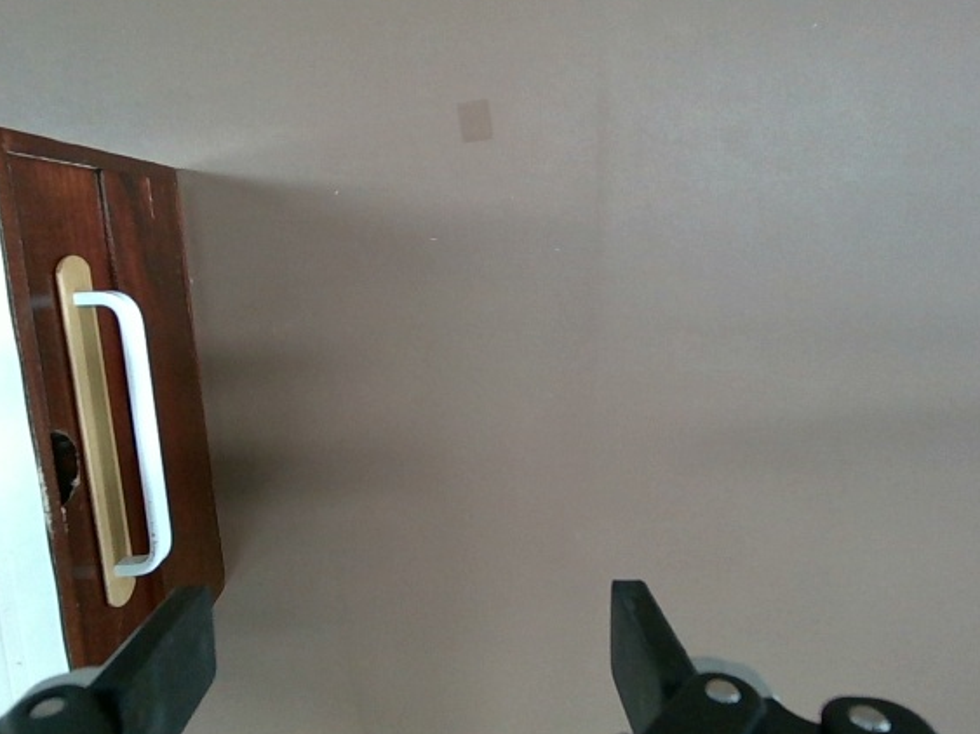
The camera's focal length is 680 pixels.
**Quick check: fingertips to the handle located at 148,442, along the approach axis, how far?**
Looking down the gripper's axis, the fingertips are behind the handle located at 148,442 by 225 millimetres.

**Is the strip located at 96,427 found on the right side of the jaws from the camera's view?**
No.

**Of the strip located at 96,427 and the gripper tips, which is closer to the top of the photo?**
The strip located at 96,427 is closer to the top edge than the gripper tips.

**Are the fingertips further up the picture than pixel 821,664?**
Yes.

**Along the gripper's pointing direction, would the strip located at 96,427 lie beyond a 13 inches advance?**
No.

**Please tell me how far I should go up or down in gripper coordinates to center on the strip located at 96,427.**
The up/down offset of the strip located at 96,427 from the tool axis, in the gripper frame, is 30 millimetres down.

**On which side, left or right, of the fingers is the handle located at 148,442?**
The handle located at 148,442 lies to the gripper's left.

